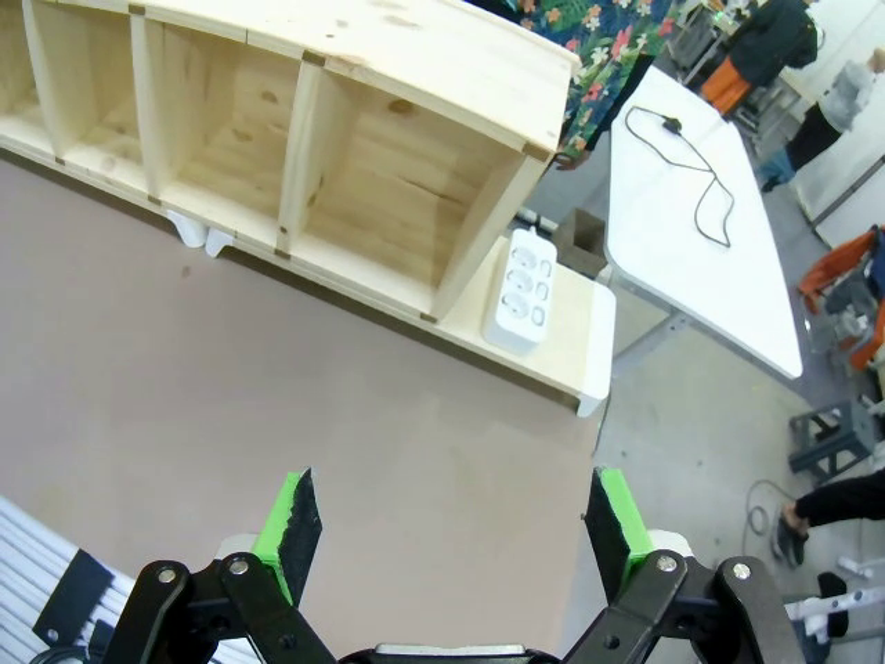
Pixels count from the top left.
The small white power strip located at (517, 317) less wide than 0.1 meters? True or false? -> true
